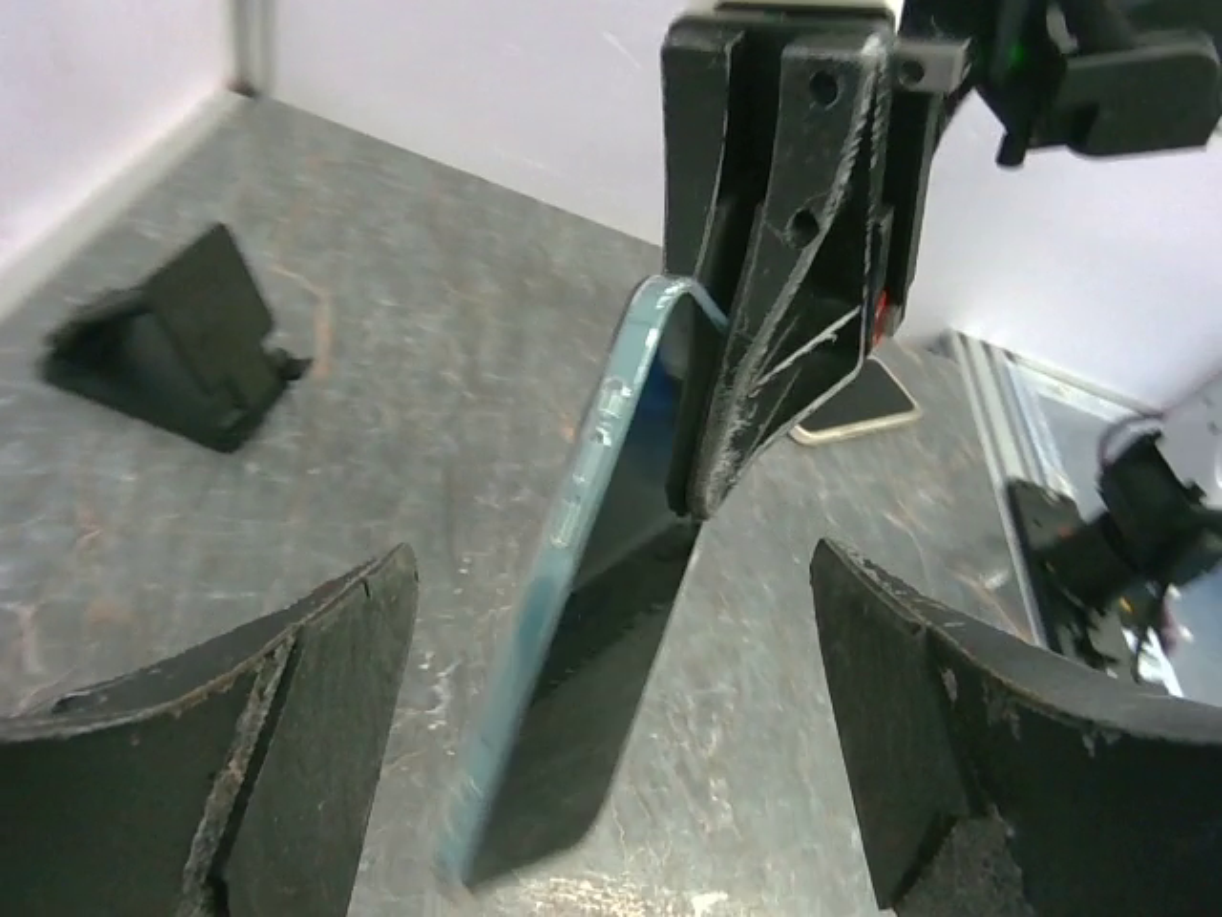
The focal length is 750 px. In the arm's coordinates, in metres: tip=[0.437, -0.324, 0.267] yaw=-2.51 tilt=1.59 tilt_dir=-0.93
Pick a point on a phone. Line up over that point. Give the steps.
Phone: at (566, 688)
Spot straight below the gripper: (579, 621)
Error right in the image: about 0.002 m
Error up in the image: about -0.008 m
Image right, in the arm's axes = (cos(yaw), sin(yaw)) = (cos(-2.51), sin(-2.51)) = (-0.807, -0.590)
Image up, in the arm's axes = (-sin(yaw), cos(yaw)) = (0.590, -0.807)
Move = error right * image right + error up * image up = 0.002 * (-0.807, -0.590) + (-0.008) * (0.590, -0.807) = (-0.006, 0.005) m
New position = tip + move = (0.437, -0.324) + (-0.006, 0.005) = (0.431, -0.319) m
Length of the move = sqrt((-0.006)^2 + 0.005^2) = 0.008 m
Lined up to begin with (within 0.02 m)? 0.008 < 0.02, so yes
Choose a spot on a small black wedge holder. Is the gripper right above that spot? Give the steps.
Small black wedge holder: at (201, 335)
Spot straight below the gripper: (579, 621)
Error right in the image: about -0.172 m
Error up in the image: about 0.212 m
Image right, in the arm's axes = (cos(yaw), sin(yaw)) = (cos(-2.51), sin(-2.51)) = (-0.807, -0.590)
Image up, in the arm's axes = (-sin(yaw), cos(yaw)) = (0.590, -0.807)
Move = error right * image right + error up * image up = -0.172 * (-0.807, -0.590) + 0.212 * (0.590, -0.807) = (0.264, -0.070) m
New position = tip + move = (0.437, -0.324) + (0.264, -0.070) = (0.701, -0.394) m
Length of the move = sqrt(0.264^2 + (-0.070)^2) = 0.273 m
Lined up (within 0.02 m)? 0.273 >= 0.02, so no
